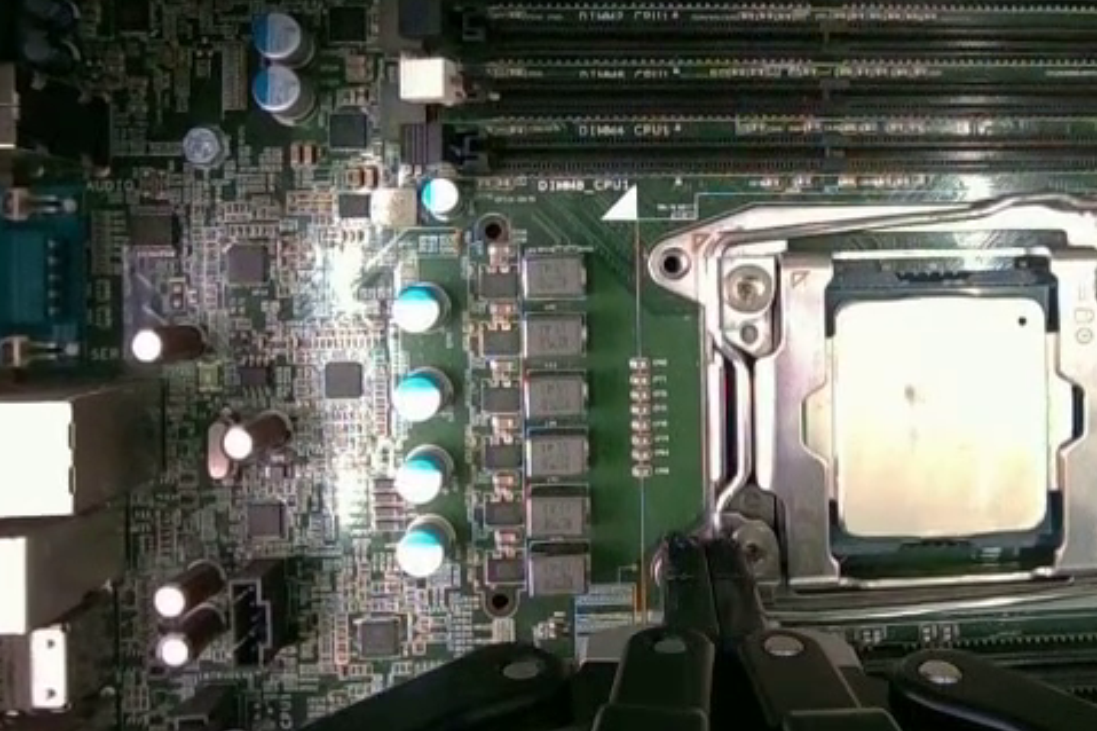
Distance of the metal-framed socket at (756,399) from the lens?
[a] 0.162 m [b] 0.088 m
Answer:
a
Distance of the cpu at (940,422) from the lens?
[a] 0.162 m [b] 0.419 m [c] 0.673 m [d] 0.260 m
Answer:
a
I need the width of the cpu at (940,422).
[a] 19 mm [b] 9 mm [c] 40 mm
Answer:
c
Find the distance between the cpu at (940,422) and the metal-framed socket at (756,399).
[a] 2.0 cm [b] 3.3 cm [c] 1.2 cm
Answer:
b
